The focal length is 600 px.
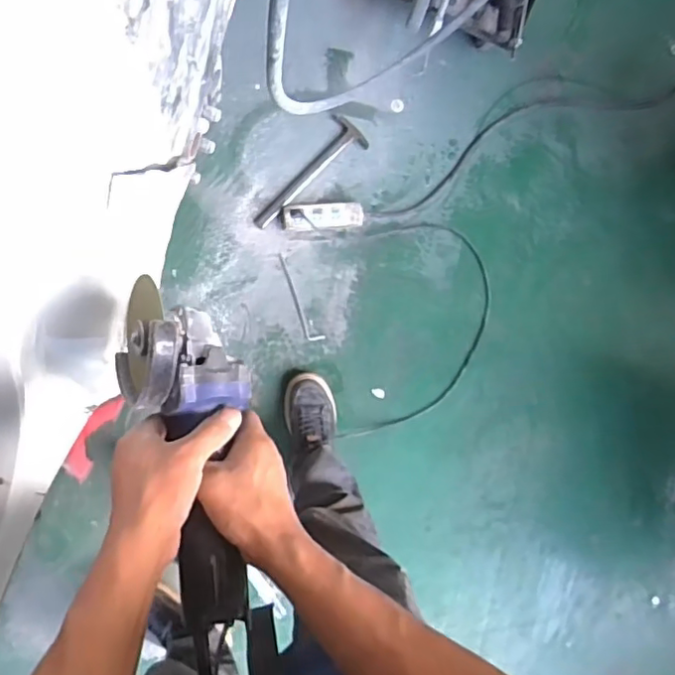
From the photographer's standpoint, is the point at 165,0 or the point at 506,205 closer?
the point at 165,0

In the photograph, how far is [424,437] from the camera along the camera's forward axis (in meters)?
1.411

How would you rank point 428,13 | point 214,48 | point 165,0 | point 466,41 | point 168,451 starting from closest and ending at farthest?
point 165,0 < point 168,451 < point 214,48 < point 428,13 < point 466,41

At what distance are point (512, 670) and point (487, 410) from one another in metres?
0.560

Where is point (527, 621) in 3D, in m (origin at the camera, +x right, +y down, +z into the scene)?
(0.409, 0.627, 1.410)

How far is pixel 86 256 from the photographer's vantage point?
500 millimetres

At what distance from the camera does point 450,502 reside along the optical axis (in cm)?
141.7

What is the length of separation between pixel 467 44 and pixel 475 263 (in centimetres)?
53.2

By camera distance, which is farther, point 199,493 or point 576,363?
point 576,363

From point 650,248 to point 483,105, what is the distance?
20.17 inches

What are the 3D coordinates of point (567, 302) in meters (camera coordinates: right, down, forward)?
(0.516, -0.083, 1.463)

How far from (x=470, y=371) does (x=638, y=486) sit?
0.482m

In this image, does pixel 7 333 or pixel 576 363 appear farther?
pixel 576 363

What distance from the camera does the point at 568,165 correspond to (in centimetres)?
151.7

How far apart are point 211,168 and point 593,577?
4.129 feet

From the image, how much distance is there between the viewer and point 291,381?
132.6 cm

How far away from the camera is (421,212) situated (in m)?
1.419

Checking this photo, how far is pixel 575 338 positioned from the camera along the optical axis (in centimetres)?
147.4

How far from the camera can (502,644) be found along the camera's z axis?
1376mm

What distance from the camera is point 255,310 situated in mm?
1326

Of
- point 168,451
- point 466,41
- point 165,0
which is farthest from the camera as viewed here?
point 466,41

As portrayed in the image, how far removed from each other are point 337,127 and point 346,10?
295 mm

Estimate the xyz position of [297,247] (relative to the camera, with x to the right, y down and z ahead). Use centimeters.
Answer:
(-9.6, -20.3, 134.6)
